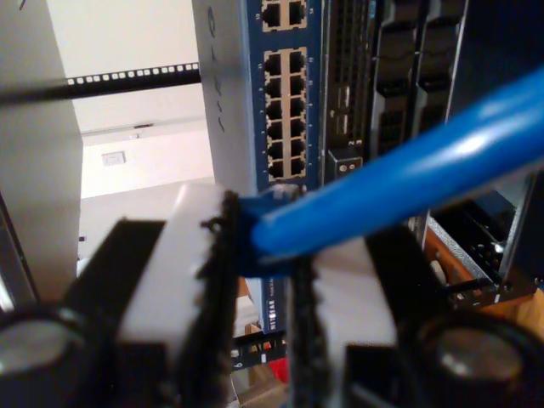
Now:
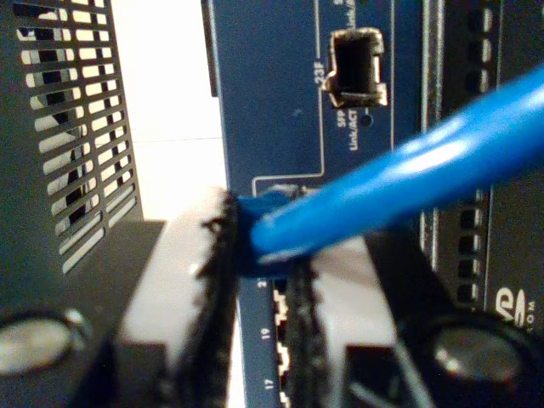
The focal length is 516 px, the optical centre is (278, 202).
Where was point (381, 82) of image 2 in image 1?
out of view
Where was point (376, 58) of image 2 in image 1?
out of view
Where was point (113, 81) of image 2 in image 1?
out of view
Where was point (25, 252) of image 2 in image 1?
out of view
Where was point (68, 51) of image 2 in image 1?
out of view
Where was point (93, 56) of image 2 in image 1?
out of view
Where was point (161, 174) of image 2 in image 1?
out of view
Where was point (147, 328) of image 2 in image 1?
moved
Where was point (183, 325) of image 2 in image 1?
moved
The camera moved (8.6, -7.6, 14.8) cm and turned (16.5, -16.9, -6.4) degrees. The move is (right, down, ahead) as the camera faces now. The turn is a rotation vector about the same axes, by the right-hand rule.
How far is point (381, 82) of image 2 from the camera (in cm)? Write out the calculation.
In image 1: out of view, so can't triangulate
Depth ≈ 11.6 cm
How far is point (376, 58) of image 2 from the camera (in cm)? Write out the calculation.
In image 1: out of view, so can't triangulate
Depth ≈ 11.5 cm
